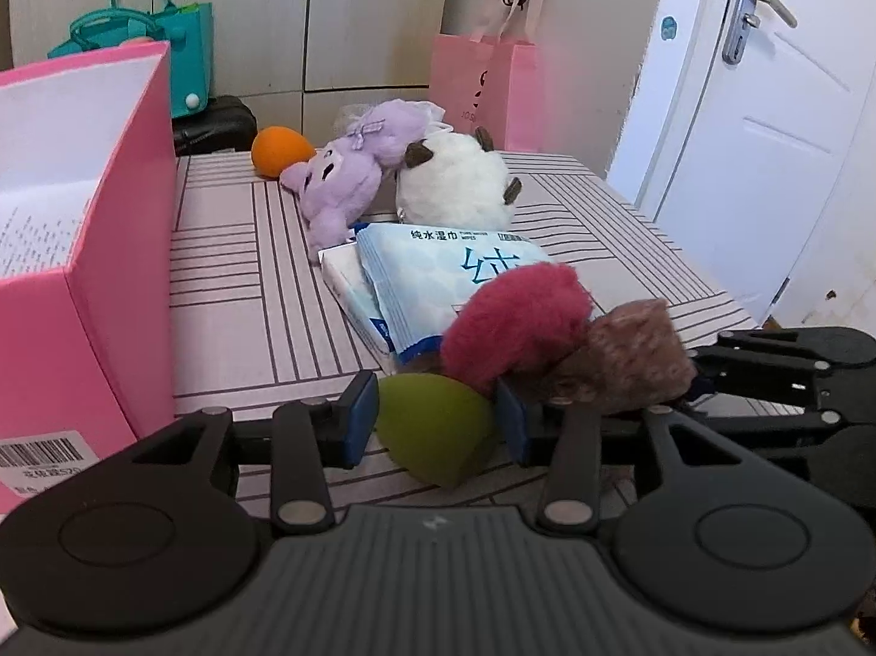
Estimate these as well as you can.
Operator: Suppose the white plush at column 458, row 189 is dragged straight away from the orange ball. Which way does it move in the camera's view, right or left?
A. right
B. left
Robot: A. right
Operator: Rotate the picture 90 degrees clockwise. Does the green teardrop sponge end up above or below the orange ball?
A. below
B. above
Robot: A. below
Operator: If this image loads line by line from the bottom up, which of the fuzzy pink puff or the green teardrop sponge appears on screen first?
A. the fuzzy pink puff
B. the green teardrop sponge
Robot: B. the green teardrop sponge
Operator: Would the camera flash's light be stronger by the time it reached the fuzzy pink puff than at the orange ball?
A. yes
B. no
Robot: A. yes
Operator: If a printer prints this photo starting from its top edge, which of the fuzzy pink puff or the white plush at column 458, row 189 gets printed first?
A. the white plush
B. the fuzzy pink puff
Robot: A. the white plush
